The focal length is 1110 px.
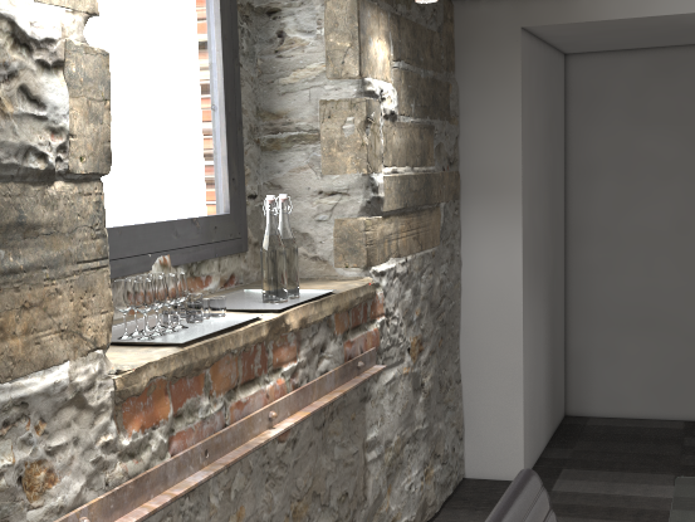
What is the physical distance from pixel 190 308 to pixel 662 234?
394 centimetres

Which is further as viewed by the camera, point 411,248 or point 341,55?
point 411,248

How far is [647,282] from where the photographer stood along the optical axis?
610 cm

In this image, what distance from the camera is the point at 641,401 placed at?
617 centimetres

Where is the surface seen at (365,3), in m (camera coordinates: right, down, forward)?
(0.06, -0.84, 3.72)

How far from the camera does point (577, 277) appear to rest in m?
6.22

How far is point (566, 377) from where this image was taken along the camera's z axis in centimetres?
629

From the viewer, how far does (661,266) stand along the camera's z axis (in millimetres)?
6071

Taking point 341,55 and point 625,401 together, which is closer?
point 341,55

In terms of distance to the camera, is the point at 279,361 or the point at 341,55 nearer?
the point at 279,361

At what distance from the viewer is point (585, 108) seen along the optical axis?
6.13 meters

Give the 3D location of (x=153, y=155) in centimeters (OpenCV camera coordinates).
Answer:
(-54, -29, 317)

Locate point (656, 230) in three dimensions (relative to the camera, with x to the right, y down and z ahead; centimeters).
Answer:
(168, -16, 607)

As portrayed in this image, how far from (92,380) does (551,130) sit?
4.00 metres

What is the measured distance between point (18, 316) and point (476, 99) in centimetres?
334

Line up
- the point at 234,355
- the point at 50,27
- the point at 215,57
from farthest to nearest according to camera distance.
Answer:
the point at 215,57
the point at 234,355
the point at 50,27

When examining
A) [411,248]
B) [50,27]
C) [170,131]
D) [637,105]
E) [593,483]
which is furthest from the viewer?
[637,105]

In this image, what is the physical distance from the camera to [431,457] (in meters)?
4.53

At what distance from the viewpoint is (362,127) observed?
3736mm

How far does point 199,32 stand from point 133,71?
44 centimetres

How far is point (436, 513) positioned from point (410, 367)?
0.79 metres

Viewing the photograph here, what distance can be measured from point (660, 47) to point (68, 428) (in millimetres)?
4733

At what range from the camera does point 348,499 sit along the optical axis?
3.49 metres
